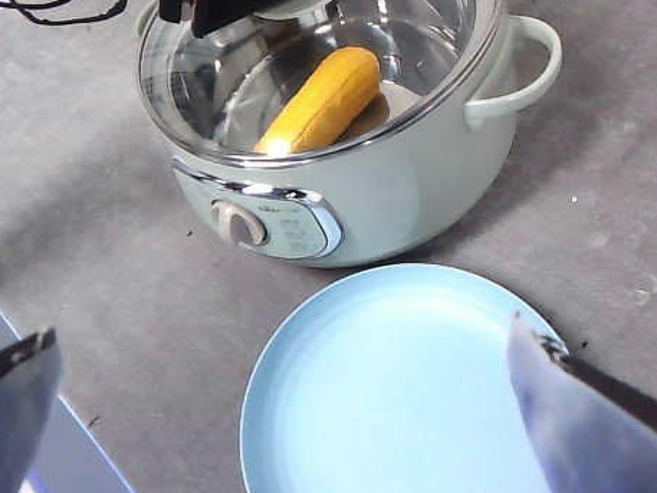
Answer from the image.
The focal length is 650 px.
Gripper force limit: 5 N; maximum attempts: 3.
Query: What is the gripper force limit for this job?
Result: The gripper force limit is 5 N.
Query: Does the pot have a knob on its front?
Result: Yes, there is a knob on the front of the pot.
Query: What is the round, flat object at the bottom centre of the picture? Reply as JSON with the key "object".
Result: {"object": "light blue plate"}
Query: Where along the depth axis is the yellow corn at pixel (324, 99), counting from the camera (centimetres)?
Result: About 44.0 centimetres from the camera.
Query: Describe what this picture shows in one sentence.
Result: A pale green electric pot with a yellow, corn-like item inside sits on a grey surface behind a light blue plate, with gripper fingers showing at the edges.
